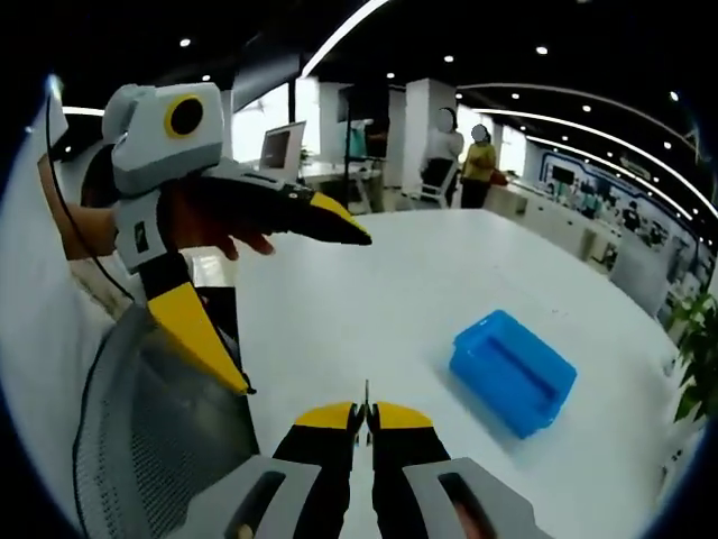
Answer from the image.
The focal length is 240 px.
Out of pixel (303,375) and pixel (509,156), which is closer in?
A) pixel (303,375) B) pixel (509,156)
A) pixel (303,375)

Find the distance between pixel (310,427) and the camera.
A) 10.4 centimeters B) 7.4 centimeters C) 14.7 centimeters D) 5.3 centimeters
B) 7.4 centimeters

Does pixel (433,417) appear deeper in the image than pixel (361,188)?
A) Yes B) No
B) No

What is the distance between the camera and pixel (487,100)?
A) 162.3 centimeters B) 311.5 centimeters
B) 311.5 centimeters

